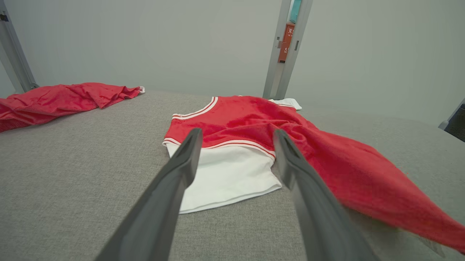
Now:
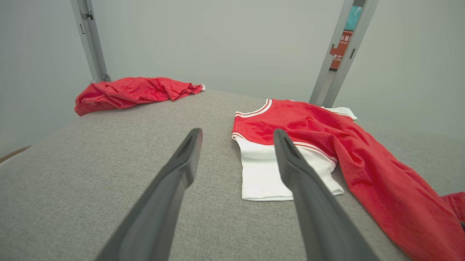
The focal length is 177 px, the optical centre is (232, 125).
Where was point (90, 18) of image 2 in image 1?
[4, 19]
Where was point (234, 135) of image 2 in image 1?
[165, 141]
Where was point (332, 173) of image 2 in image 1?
[271, 168]
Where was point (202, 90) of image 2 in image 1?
[141, 92]
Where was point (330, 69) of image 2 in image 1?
[279, 61]
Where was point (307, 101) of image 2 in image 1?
[259, 94]
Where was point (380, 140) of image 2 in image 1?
[321, 126]
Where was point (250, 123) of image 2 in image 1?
[189, 125]
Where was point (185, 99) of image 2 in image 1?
[117, 105]
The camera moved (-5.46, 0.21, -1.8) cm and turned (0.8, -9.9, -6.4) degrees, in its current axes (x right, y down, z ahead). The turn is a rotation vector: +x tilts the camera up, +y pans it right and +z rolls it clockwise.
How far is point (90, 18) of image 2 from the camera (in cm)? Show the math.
Same point in image 1: (4, 19)
Lens distortion: too large to triangulate
Depth ≈ 71.9 cm
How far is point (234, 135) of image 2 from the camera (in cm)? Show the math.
Same point in image 1: (165, 141)
Lens distortion: small
Without the rotation = (165, 141) rotated by (-0.8, 9.9, 6.4) degrees = (197, 137)
Parallax in x = 197 − 234 = -37 px
Pixels from centre = 197 − 232 = -35 px
Depth = (focal length × move right − pixels from centre × move ahead) / parallax = (177 × (-5.46) − (-35) × (-1.8)) / (-37) = (-966.42 − 63) / (-37) = -1029.42 / (-37) = 27.8 cm
